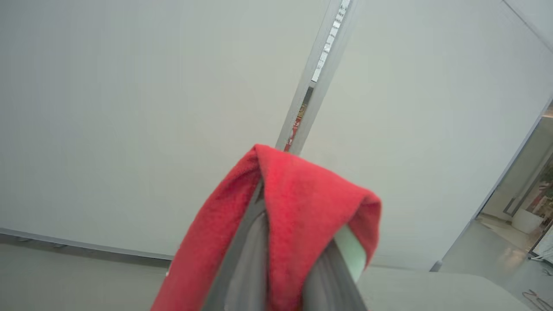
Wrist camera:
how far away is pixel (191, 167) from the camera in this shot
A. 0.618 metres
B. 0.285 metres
A. 0.618 metres
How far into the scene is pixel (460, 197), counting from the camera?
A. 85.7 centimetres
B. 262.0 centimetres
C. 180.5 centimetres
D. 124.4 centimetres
A. 85.7 centimetres
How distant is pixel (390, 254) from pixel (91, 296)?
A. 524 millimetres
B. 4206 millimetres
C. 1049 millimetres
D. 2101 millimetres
C. 1049 millimetres
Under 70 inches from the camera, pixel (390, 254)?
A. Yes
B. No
A. Yes
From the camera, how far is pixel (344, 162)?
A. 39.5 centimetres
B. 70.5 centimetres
B. 70.5 centimetres
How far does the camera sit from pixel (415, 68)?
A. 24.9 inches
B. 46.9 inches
A. 24.9 inches
